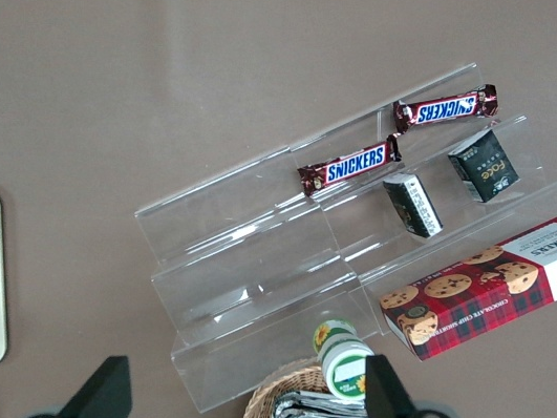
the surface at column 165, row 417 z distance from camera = 0.605 metres.
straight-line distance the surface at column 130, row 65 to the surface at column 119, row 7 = 0.072 metres.
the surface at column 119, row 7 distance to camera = 0.542 metres.
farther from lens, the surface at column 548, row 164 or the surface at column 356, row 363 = The surface at column 548, row 164.
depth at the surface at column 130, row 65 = 0.551 metres.
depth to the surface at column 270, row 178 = 0.575 metres.
